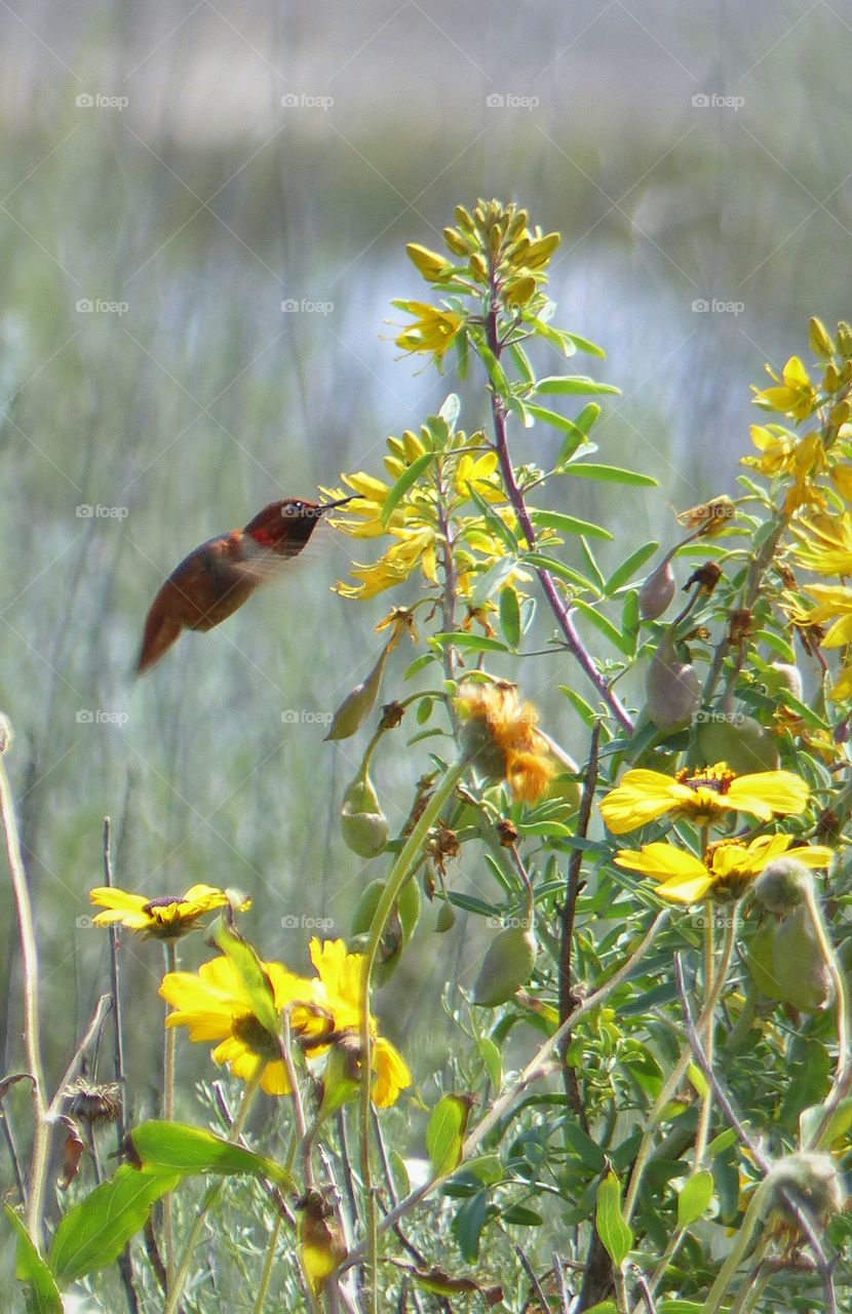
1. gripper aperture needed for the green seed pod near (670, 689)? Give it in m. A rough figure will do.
0.02
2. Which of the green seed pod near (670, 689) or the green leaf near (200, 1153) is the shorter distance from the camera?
green leaf
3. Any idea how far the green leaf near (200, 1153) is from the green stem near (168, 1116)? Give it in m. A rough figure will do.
0.06
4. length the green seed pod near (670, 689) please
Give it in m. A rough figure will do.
0.03
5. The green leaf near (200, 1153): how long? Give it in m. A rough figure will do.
0.04
